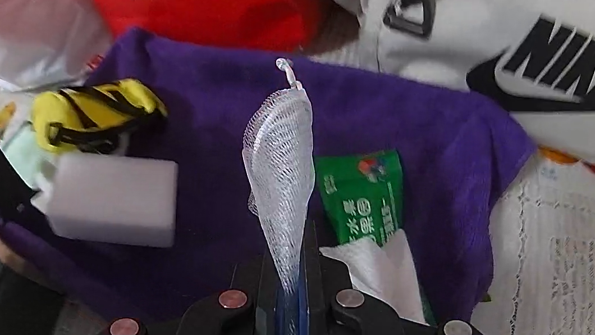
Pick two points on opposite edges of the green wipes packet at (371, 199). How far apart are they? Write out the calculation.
Physical span: about 4.8 cm
Edges: (323, 204), (402, 196)
Span in the image = sqrt((402 - 323)^2 + (204 - 196)^2) = 79 px
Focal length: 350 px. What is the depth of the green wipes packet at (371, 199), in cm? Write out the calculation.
Distance from the camera = focal length * physical span / span in the image = 350 * 4.8 / 79 = 21.3 cm
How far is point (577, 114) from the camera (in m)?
0.167
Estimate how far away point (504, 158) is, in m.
0.180
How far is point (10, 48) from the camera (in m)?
0.273
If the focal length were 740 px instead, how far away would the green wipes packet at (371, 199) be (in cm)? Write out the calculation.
Distance from the camera = focal length * physical span / span in the image = 740 * 4.8 / 79 = 45.0 cm
